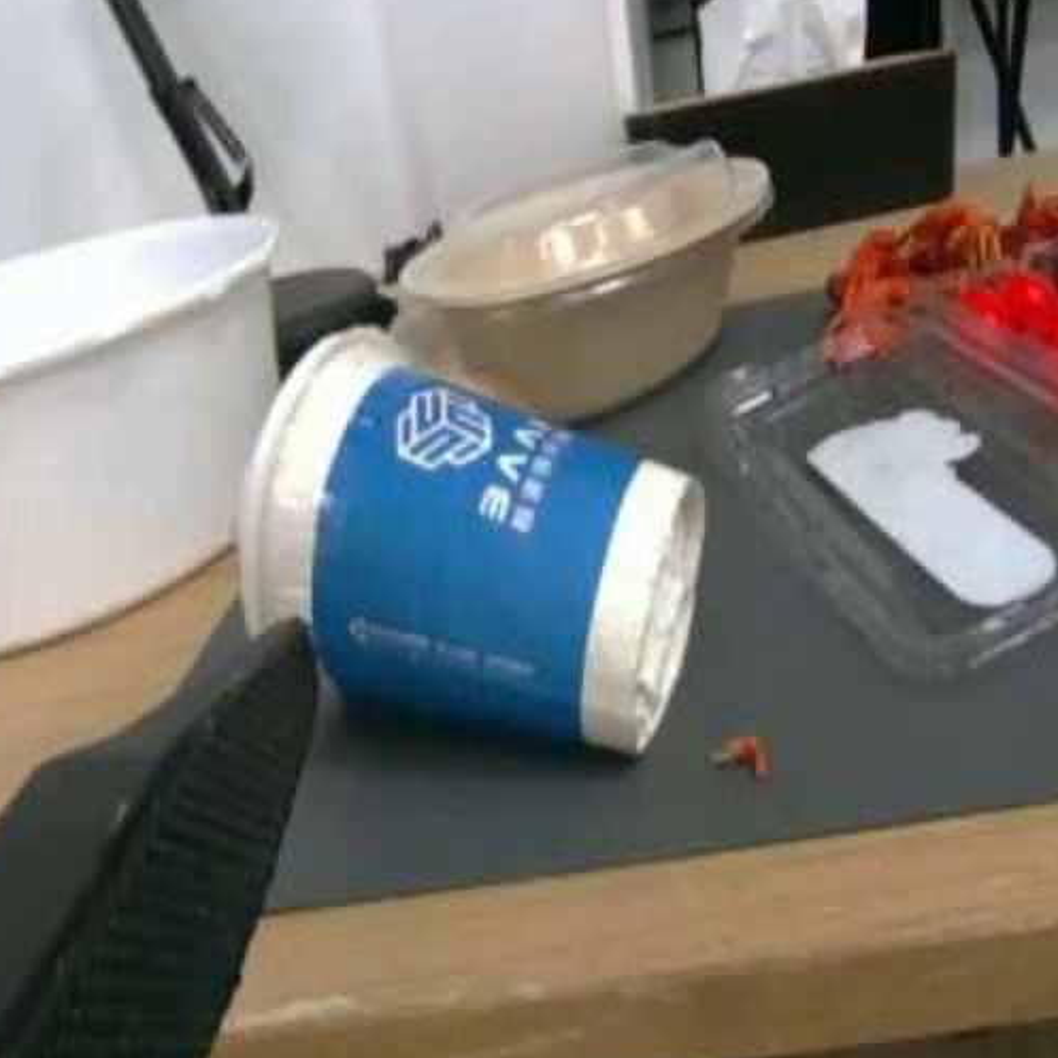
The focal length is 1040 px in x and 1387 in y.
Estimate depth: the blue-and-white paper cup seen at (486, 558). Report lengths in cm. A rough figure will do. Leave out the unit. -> 28
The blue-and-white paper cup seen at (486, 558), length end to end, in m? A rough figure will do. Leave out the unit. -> 0.13
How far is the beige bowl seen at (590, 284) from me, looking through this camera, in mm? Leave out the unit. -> 448
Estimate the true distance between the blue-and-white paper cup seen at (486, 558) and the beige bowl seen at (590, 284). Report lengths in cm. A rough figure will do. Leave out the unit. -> 19
